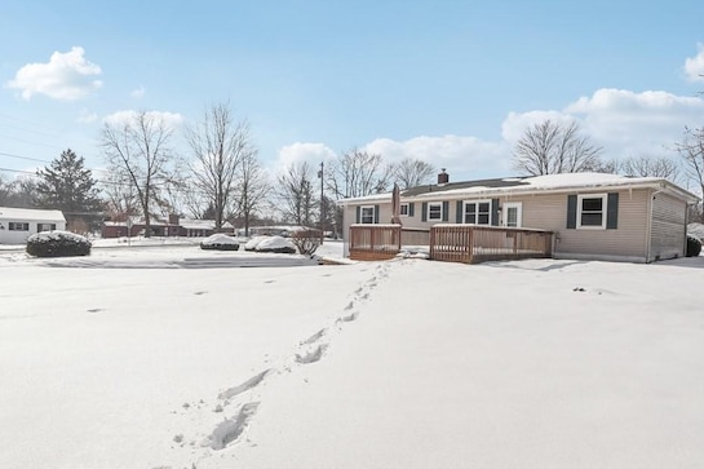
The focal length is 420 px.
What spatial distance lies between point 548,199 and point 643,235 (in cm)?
310

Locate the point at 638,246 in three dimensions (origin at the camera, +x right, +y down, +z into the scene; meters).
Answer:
(8.50, 0.34, 11.83)

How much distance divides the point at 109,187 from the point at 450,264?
4127 cm

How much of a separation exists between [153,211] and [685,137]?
43.8m

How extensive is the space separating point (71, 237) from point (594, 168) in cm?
3719

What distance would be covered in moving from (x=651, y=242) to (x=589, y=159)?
85.9ft

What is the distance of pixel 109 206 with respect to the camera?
4556 centimetres

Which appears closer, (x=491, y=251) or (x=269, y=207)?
(x=491, y=251)

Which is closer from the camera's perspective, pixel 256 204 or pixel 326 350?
pixel 326 350

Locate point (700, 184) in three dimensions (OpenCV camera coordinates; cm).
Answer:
(3217, -465, 3658)

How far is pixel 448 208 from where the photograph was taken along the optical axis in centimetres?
1706

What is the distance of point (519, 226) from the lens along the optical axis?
48.2 ft

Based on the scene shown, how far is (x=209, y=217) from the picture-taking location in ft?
193

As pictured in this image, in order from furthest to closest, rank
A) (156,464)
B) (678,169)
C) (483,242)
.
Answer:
(678,169) → (483,242) → (156,464)

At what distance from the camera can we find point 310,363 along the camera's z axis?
3.06 m

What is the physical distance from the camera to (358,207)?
71.2ft

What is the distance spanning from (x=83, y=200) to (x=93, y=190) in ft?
6.02

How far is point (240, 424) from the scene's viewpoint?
85.4 inches

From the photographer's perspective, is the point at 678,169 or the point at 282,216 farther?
the point at 282,216

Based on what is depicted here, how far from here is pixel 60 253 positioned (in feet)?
52.2

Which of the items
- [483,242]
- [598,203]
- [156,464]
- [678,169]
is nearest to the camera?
[156,464]

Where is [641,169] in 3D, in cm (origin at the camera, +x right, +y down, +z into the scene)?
(2825, -630, 3903)

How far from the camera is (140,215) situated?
140 ft
